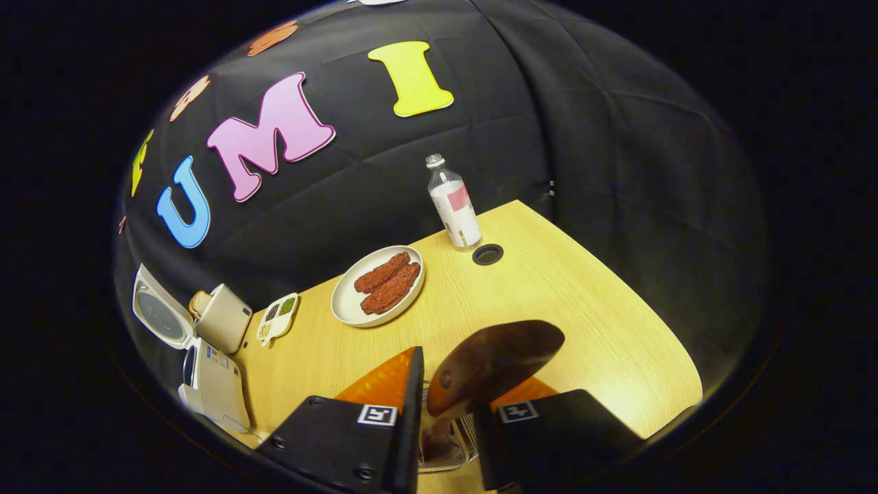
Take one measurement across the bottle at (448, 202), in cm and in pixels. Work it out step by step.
Physical size ≈ 5.9 cm
Edge pixels: (436, 208), (467, 195)
Size in the image = sqrt((467 - 436)^2 + (208 - 195)^2) = 34 px
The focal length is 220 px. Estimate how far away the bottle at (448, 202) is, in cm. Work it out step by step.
Distance from the camera = focal length * physical size / size in the image = 220 * 5.9 / 34 = 38.2 cm
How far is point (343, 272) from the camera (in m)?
0.66
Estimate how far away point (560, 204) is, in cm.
78.1
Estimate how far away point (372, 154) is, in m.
0.52
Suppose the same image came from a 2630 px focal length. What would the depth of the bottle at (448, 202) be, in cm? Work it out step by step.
Distance from the camera = focal length * physical size / size in the image = 2630 * 5.9 / 34 = 456.4 cm
